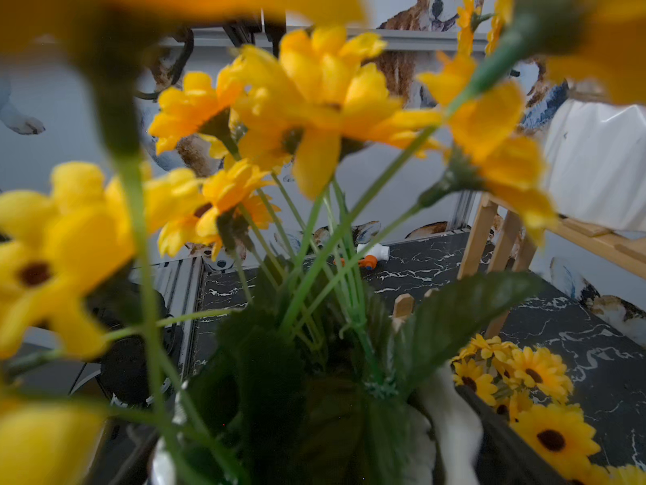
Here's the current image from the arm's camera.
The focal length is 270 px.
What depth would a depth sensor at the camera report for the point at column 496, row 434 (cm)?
7.2 cm
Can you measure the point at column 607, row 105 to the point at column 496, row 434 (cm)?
19.3 cm
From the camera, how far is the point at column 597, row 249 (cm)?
16.7 cm
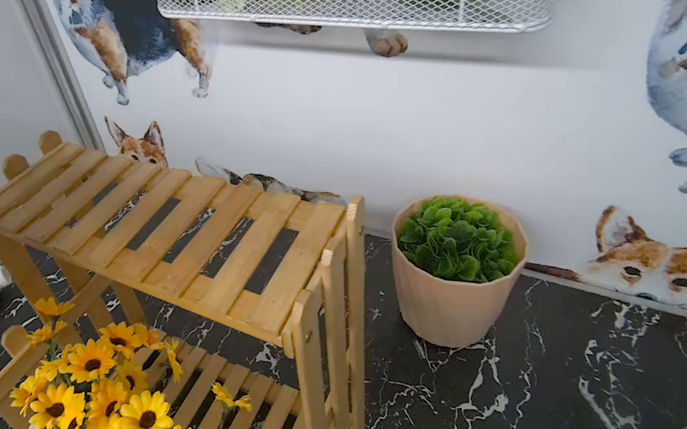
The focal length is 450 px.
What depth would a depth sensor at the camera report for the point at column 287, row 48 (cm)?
59.5 cm
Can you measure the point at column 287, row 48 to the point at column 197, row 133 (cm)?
24.4 cm
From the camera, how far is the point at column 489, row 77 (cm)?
53.5 cm
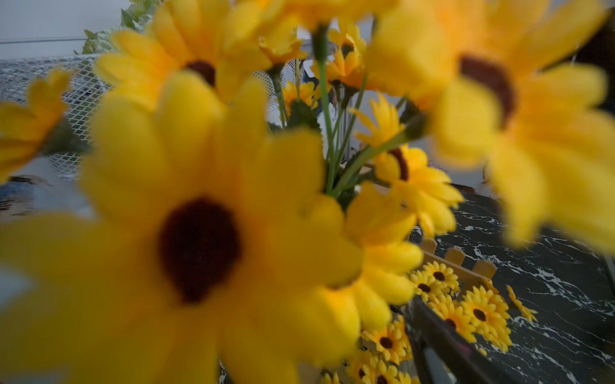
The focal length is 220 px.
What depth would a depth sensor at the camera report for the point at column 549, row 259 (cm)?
48.4 cm
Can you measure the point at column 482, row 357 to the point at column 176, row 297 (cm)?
9.9 cm
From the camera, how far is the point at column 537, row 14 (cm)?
6.9 cm
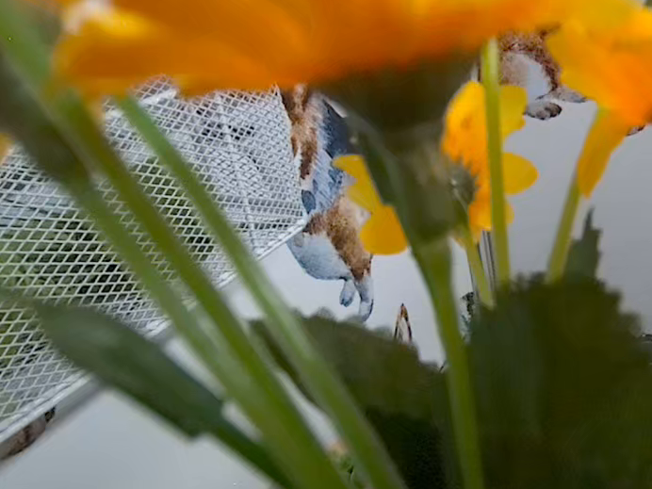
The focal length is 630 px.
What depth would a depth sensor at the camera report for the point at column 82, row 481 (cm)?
48.5 cm
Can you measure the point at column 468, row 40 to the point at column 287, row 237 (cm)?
56.2 cm
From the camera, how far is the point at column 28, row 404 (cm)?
32.8 cm
